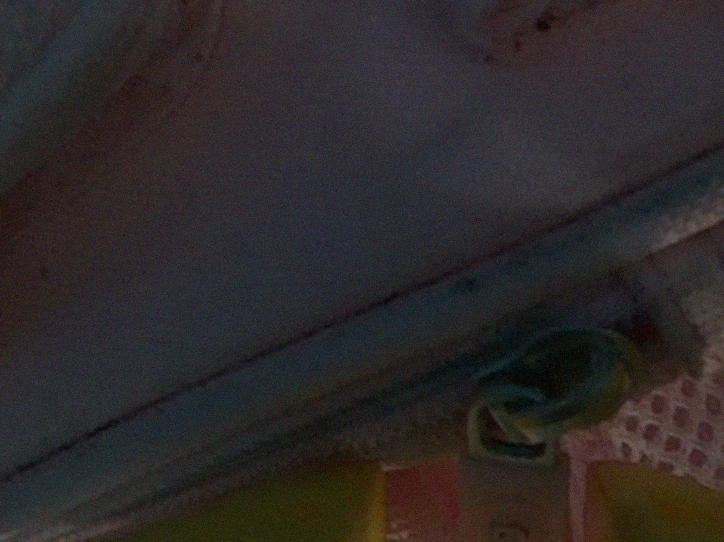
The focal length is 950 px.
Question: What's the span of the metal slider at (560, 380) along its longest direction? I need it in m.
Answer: 0.017 metres

